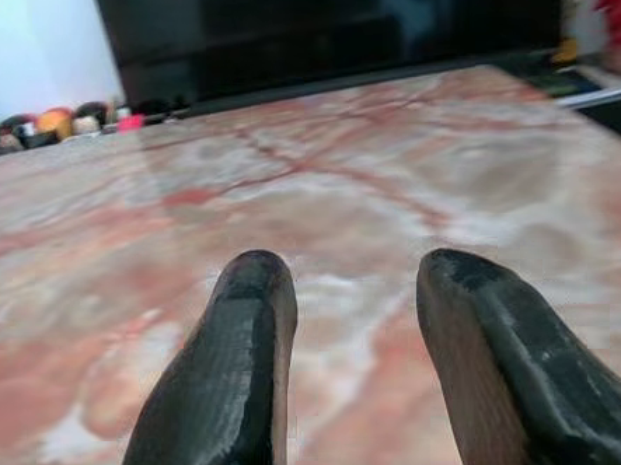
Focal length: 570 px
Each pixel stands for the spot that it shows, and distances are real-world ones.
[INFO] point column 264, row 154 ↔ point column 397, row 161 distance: 171 millimetres
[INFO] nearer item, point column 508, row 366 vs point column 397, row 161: point column 508, row 366
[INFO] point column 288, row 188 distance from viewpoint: 549 millimetres
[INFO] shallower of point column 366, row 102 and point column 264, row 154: point column 264, row 154
